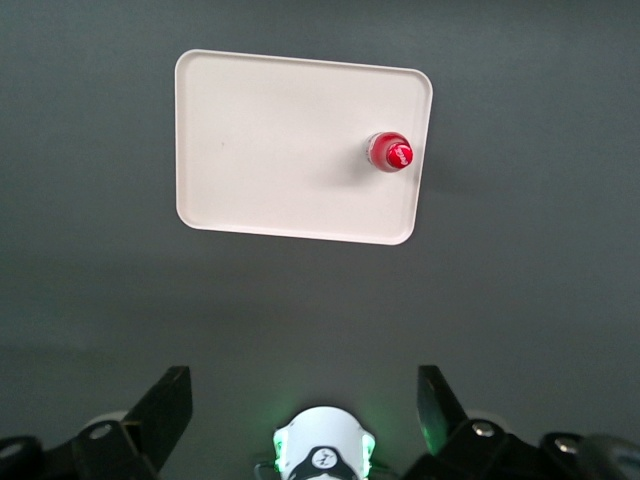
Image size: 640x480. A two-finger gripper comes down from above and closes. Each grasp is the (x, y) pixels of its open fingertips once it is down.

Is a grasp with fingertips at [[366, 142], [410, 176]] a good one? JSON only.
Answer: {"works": true}

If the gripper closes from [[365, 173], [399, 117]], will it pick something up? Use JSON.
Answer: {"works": false, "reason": "slips"}

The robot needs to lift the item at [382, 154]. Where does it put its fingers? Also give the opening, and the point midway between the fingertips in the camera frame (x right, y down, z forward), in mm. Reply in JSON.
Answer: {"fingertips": [[365, 137], [420, 170]], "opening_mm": 80, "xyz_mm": [85, -108, 479]}

